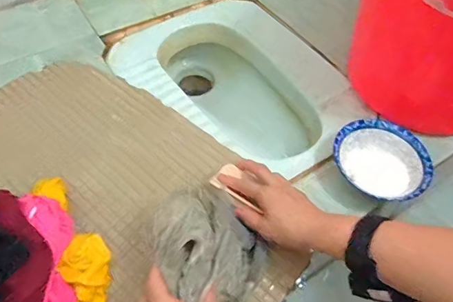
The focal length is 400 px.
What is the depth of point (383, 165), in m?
0.60
